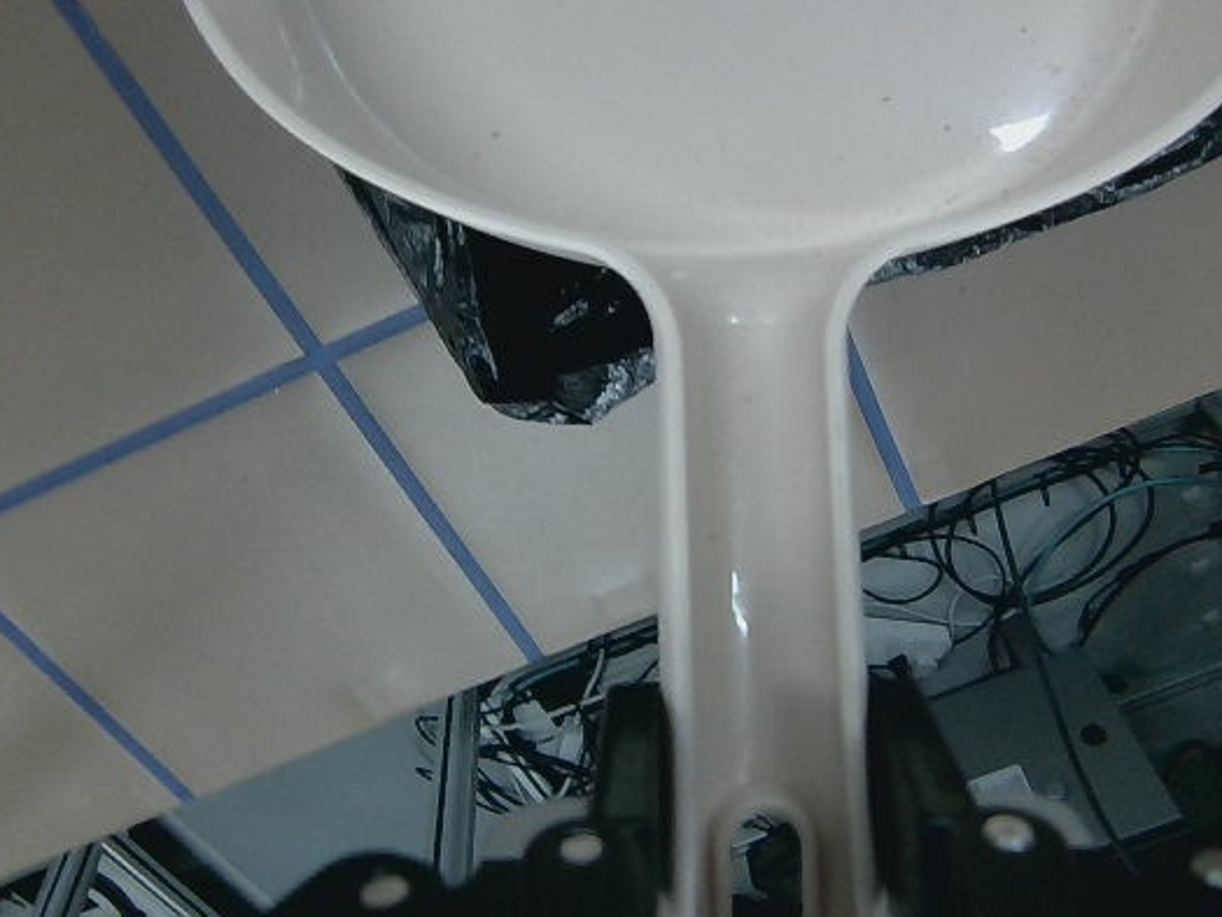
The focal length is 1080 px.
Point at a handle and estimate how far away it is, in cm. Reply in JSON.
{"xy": [761, 600], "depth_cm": 16.1}
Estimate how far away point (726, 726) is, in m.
0.155
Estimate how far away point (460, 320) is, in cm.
41.0
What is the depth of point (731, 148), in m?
0.233
